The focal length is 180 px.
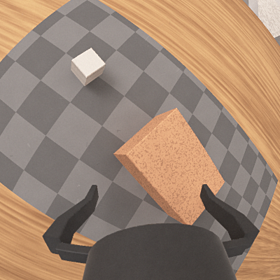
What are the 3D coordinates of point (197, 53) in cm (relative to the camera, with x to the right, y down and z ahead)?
(8.8, -13.2, 23.9)

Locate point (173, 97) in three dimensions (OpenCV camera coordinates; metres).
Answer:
(0.042, -0.054, 0.215)

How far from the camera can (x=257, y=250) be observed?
28.5 centimetres

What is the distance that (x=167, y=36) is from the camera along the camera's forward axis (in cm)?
22.0

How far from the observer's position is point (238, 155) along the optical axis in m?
0.257

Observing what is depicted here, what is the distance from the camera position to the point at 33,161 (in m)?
0.152

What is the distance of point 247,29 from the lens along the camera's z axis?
0.315 m

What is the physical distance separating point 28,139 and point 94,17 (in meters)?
0.167

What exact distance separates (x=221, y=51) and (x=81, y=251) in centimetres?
33.2

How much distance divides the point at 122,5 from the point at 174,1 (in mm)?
102

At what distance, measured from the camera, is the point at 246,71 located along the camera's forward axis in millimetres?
287

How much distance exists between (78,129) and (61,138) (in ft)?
0.065

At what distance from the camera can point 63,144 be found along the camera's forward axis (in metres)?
0.165

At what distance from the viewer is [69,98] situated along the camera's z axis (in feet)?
0.556

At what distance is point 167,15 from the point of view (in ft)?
0.736

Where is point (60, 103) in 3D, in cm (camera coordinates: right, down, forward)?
(-8.1, -3.7, 16.6)
